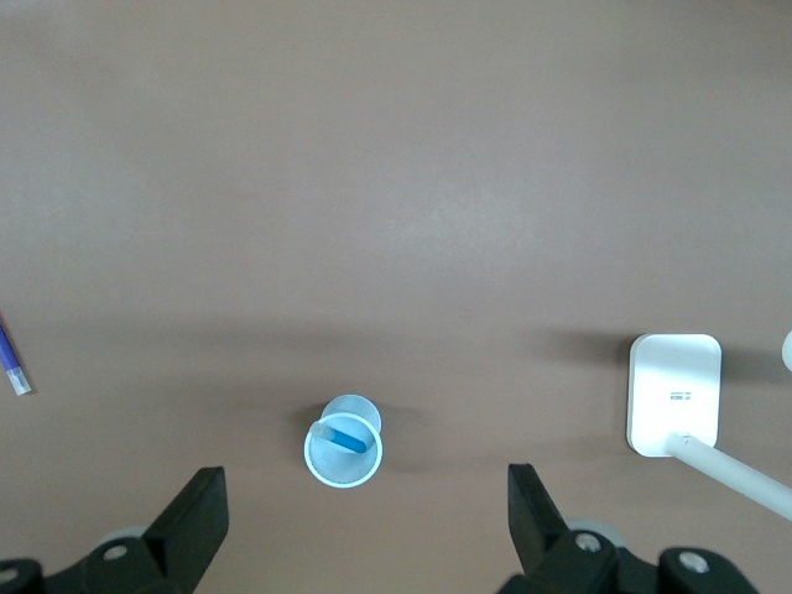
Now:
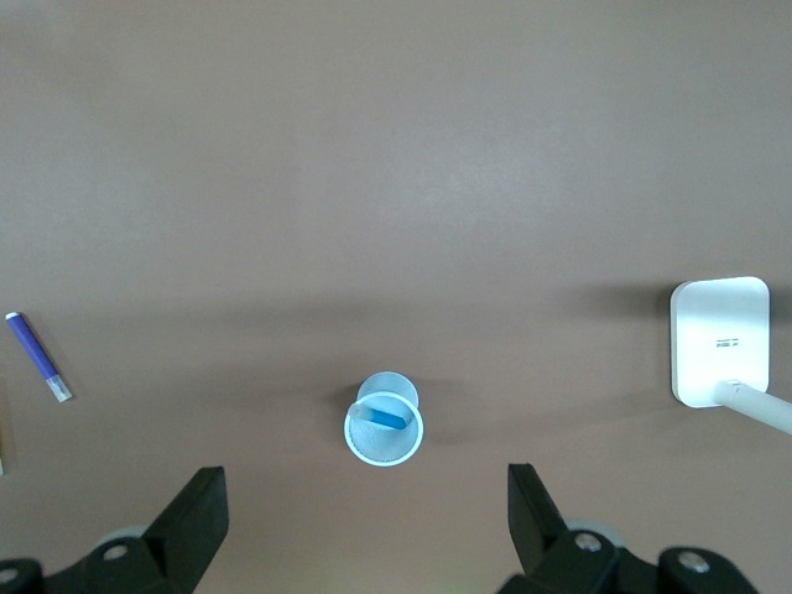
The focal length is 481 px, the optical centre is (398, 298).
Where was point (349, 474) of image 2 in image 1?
[305, 494]
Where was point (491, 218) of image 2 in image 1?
[468, 255]
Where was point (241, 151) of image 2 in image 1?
[234, 167]
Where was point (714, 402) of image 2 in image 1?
[665, 453]
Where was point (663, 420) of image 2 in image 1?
[616, 466]
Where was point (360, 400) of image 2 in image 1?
[323, 419]
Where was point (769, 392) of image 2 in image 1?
[716, 447]
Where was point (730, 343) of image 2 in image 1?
[683, 396]
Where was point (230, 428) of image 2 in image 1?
[190, 437]
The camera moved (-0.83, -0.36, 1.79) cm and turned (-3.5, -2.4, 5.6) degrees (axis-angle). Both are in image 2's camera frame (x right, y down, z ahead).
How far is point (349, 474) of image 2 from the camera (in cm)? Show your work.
In image 1: (305, 494)
Lens distortion: small
With the camera's turn undone = (305, 494) rotated by (3.5, 2.4, -5.6) degrees = (345, 466)
Parallax in y = 466 − 474 = -8 px, too small to triangulate
Depth by eye ≈ 65.9 cm
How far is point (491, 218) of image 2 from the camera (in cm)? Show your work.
In image 1: (468, 255)
Lens distortion: small
With the camera's turn undone = (468, 255) rotated by (3.5, 2.4, -5.6) degrees = (483, 217)
Parallax in x = 483 − 491 = -8 px, too small to triangulate
Depth by eye ≈ 60.8 cm
